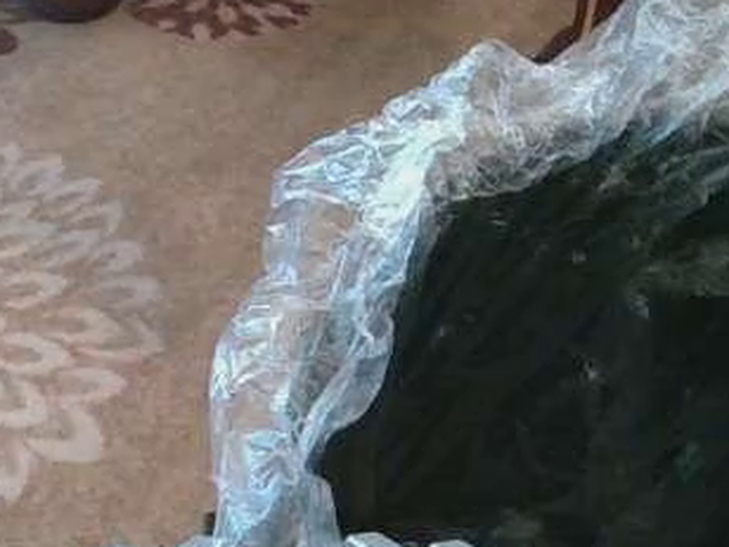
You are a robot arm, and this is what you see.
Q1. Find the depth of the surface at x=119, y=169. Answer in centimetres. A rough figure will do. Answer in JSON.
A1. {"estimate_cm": 82}

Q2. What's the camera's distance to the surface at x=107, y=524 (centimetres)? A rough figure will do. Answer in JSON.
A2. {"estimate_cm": 57}

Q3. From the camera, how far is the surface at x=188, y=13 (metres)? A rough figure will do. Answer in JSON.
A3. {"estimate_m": 1.02}

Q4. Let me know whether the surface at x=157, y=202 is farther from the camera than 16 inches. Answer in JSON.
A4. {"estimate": true}

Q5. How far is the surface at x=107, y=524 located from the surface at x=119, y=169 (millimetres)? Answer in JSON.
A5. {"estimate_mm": 361}

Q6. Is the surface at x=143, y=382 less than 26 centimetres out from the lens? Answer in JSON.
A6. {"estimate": false}

